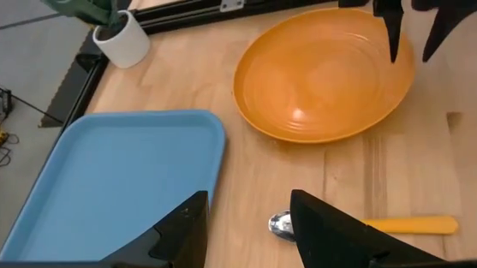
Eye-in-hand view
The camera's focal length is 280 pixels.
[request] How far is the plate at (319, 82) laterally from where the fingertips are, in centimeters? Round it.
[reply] Right by 14cm
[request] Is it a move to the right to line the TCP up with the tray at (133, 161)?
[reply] No
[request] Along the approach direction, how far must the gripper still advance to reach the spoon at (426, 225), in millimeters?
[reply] 153mm
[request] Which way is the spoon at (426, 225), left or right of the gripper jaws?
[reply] Right
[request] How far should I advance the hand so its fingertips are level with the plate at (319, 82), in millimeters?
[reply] 342mm
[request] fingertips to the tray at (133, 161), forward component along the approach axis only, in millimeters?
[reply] 354mm
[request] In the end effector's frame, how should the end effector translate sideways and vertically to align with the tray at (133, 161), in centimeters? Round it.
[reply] Left by 17cm; down by 12cm
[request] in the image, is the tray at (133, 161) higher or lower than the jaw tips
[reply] Higher
